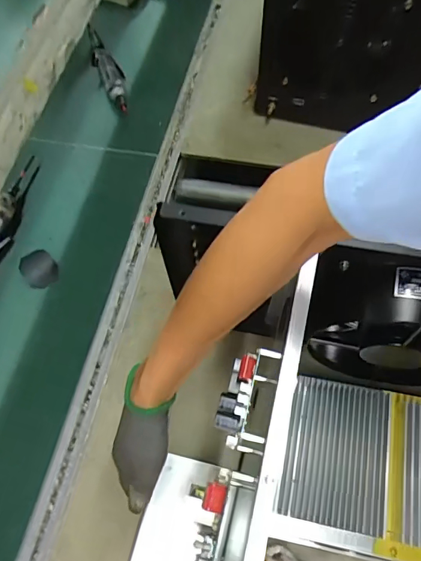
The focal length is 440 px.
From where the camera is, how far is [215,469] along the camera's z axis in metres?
0.55

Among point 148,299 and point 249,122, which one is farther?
point 249,122

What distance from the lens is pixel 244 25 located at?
109.2cm

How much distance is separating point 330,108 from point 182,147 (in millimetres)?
300

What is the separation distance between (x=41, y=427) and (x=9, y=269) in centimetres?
28.4

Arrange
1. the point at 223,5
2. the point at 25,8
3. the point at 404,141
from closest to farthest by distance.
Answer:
the point at 404,141 < the point at 25,8 < the point at 223,5

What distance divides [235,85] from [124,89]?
0.25 metres

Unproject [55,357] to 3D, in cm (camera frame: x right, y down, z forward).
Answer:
(-24.8, 12.5, 69.8)

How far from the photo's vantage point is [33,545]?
1.930ft

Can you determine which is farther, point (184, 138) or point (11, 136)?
point (184, 138)

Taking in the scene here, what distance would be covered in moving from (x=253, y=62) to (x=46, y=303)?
73.7 cm

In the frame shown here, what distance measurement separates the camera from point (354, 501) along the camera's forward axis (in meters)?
0.53

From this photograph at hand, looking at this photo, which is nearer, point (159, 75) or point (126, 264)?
point (126, 264)

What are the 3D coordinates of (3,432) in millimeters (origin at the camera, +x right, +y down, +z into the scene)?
(-322, 237, 672)

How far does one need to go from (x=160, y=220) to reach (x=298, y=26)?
1.687ft

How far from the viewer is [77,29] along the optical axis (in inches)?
20.44

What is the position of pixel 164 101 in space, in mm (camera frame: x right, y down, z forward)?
(-99, -382, 952)

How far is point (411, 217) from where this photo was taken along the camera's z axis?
254 mm

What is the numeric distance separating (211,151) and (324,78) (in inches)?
9.99

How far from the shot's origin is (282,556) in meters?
0.53

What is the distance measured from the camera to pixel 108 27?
118.8 centimetres

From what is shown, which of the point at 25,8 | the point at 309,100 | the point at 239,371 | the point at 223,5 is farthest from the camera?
the point at 223,5

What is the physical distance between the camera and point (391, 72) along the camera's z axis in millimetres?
829
